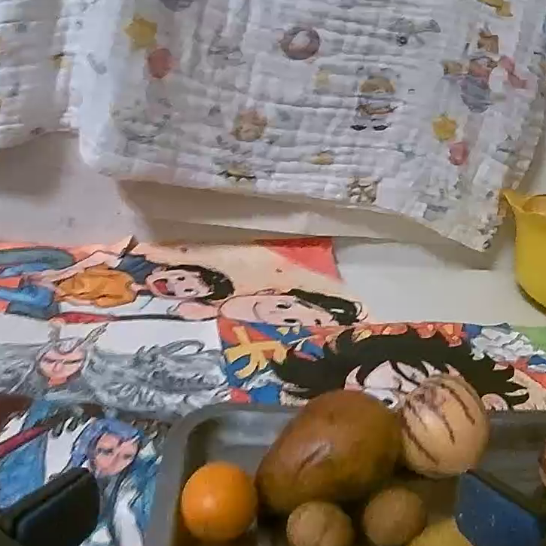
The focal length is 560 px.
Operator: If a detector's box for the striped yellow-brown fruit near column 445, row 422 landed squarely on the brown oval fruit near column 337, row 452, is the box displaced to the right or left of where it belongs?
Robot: left
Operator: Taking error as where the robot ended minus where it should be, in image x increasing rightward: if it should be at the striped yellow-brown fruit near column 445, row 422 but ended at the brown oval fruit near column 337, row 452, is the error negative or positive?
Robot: negative
